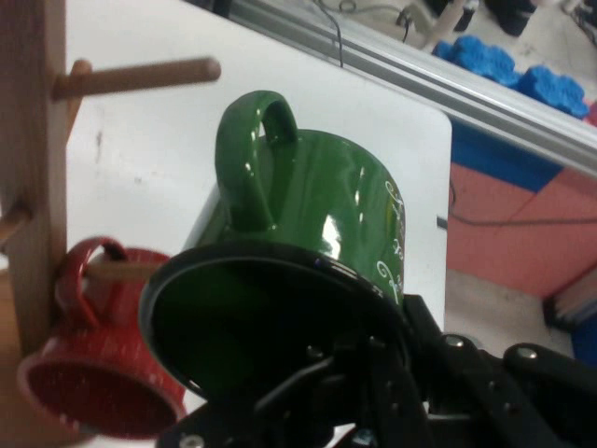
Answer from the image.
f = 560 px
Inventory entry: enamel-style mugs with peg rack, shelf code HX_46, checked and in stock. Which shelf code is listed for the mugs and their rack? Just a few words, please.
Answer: Shelf code HX_46
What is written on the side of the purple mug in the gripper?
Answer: That mug is green, with pale cursive lettering.
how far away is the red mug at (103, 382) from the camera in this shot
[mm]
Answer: It's about 382 millimeters away.
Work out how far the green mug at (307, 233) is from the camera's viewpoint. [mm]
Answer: It's about 144 millimeters away.
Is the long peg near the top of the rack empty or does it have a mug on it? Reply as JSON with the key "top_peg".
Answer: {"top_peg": "empty"}
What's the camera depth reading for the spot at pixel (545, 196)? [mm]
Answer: The spot at pixel (545, 196) sits about 1184 millimeters away.
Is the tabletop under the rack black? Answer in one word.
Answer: No
